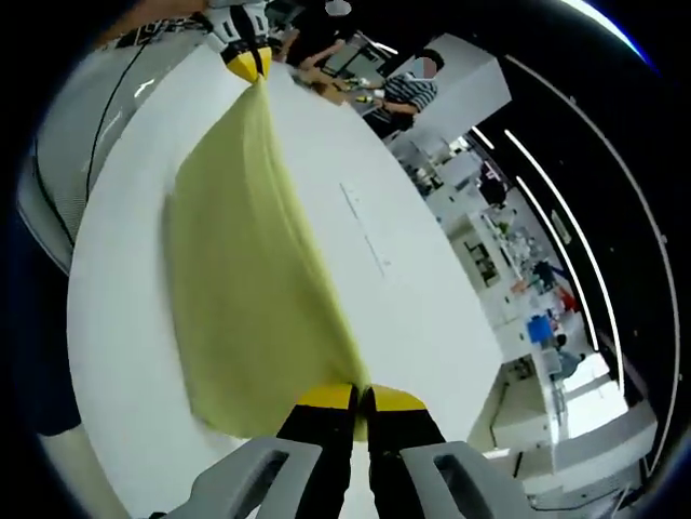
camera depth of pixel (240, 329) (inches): 5.9
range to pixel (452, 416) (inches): 16.8
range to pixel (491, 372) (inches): 27.0
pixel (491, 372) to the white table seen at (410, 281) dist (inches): 19.7
